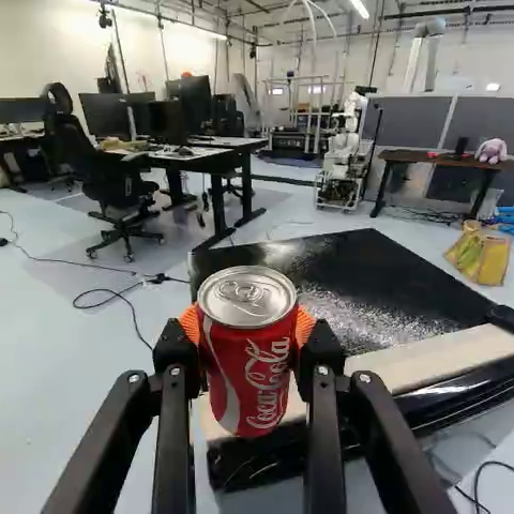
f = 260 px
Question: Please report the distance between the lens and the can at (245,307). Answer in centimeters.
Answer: It's 12.9 cm away.

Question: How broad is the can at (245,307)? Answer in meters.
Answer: 0.047 m wide.

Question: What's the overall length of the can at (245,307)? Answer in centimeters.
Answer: 11.2 cm, roughly.

